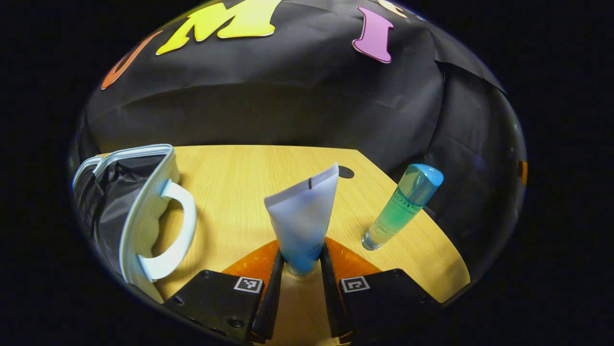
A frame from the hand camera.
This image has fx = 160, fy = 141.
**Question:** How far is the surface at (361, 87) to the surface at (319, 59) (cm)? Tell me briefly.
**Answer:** Around 14.7 cm, point to point.

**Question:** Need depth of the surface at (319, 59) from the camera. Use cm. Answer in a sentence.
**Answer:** Its depth is about 26.5 cm.

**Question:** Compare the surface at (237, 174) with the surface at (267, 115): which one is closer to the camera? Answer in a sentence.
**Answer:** The nearer one is the surface at (237, 174).

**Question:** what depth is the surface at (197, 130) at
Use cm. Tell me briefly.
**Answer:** Close to 29.5 cm.

